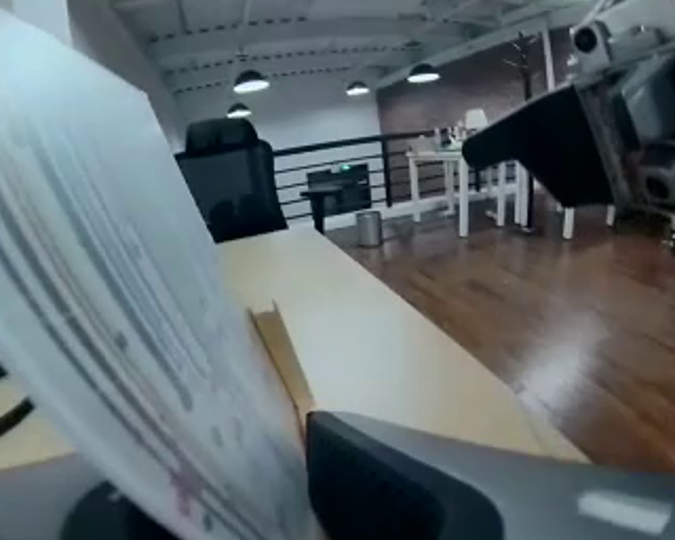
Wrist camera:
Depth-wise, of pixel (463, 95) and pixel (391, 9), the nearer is pixel (391, 9).
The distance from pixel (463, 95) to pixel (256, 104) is 9 ft.
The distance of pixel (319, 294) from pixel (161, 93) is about 14 ft.
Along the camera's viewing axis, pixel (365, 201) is 12 ft out.
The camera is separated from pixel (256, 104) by 13 ft.
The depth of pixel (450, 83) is 13 ft.
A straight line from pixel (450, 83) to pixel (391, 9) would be 4 ft long.
